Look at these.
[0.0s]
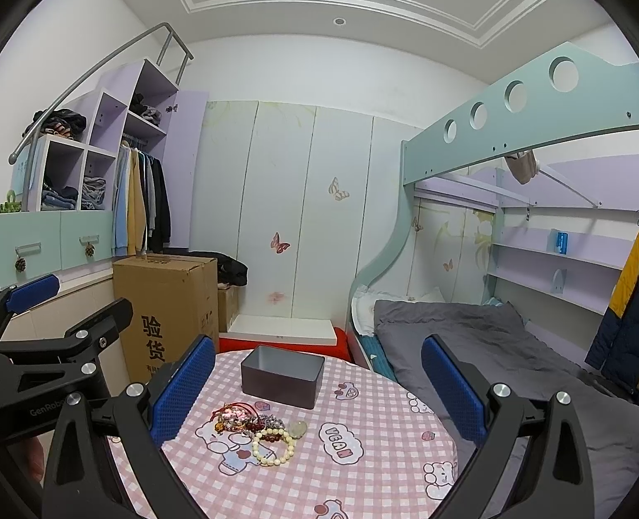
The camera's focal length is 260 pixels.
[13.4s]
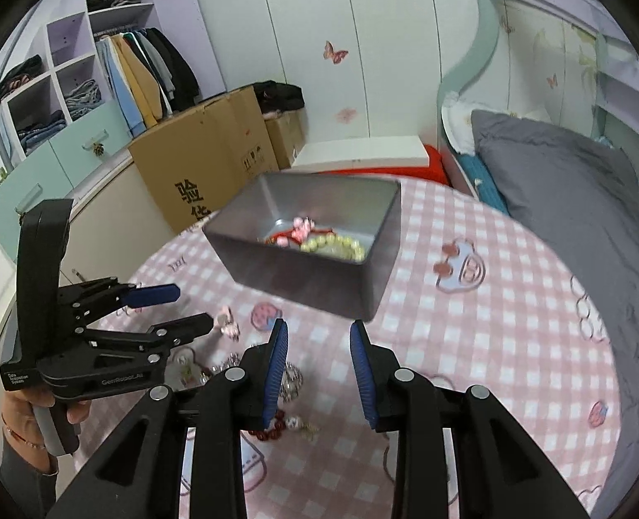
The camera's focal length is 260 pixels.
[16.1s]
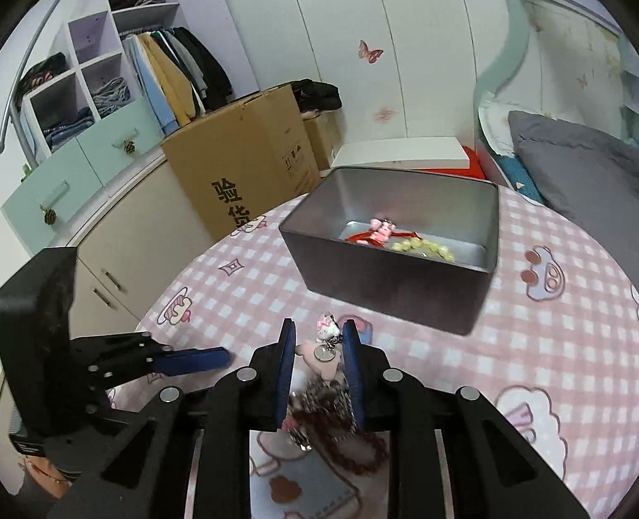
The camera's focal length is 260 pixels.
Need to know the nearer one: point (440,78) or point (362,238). Point (362,238)
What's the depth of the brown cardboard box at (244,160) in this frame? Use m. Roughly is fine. 0.7 m
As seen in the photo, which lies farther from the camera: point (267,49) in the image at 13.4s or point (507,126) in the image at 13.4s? Point (267,49) in the image at 13.4s
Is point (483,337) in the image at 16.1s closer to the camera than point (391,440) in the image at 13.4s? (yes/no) No
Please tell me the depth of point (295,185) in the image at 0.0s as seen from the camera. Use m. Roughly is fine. 1.6 m
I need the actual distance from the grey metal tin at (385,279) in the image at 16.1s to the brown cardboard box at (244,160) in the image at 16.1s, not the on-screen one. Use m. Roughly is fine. 0.7 m
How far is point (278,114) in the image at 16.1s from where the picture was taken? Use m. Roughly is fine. 0.7 m
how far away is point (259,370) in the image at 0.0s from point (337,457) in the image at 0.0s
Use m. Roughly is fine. 0.2 m
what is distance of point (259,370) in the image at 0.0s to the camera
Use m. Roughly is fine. 0.4 m
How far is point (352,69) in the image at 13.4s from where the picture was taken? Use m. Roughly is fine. 1.0 m
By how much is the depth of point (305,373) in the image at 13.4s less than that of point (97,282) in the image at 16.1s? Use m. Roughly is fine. 0.4 m
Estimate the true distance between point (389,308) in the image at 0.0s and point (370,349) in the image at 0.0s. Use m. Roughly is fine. 0.3 m
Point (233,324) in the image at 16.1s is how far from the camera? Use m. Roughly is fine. 0.2 m
